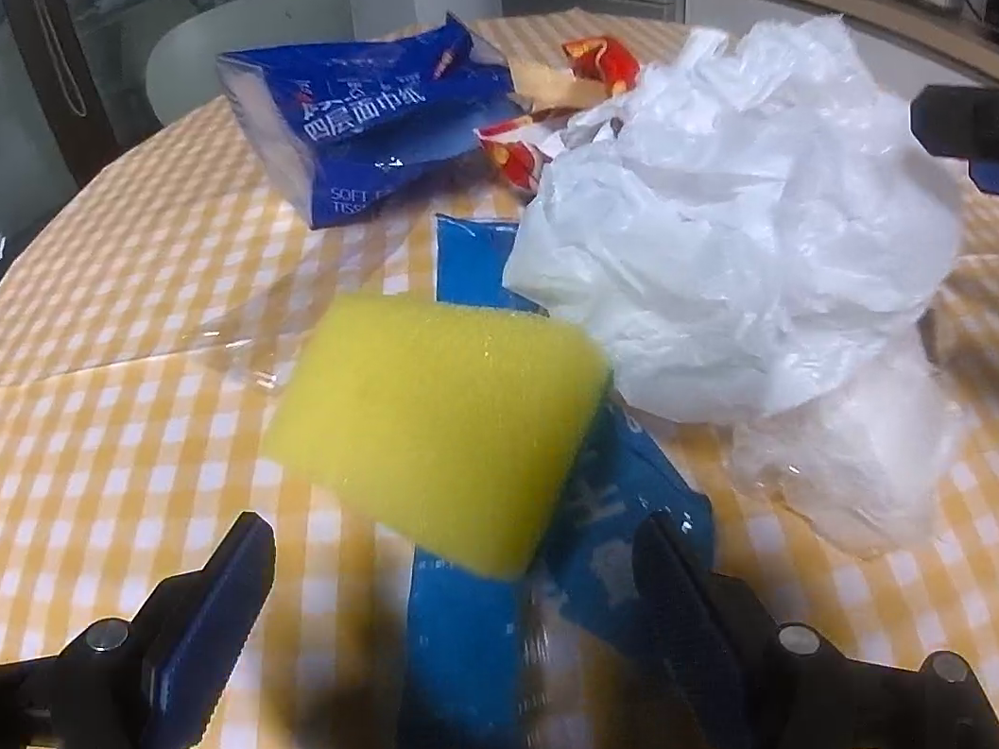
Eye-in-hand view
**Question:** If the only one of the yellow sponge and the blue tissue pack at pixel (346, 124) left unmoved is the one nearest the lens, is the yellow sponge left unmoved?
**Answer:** Yes

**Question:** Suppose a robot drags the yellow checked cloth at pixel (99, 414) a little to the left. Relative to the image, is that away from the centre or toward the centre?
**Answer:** Away from the centre

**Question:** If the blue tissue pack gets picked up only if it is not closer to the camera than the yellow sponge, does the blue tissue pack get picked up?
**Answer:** Yes

